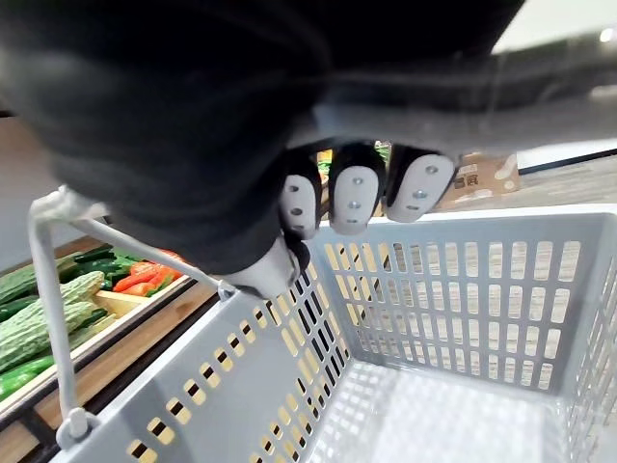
Assess if the surface at <394, 366> is at a larger distance from the camera than the surface at <210, 249>.

Yes

Which has the larger depth value, the surface at <496, 288> or the surface at <431, 367>? Tell me briefly.

Looks like the surface at <431, 367>.

The surface at <430, 345>: less than 10 cm from camera?

No

Please tell me the depth of the surface at <462, 353> as seen from the camera. Round it. Answer in a sentence.

I'd estimate 29 cm.

Need depth of the surface at <536, 231> from the camera. Round it. Tell me briefly.

Looks like 20 cm.

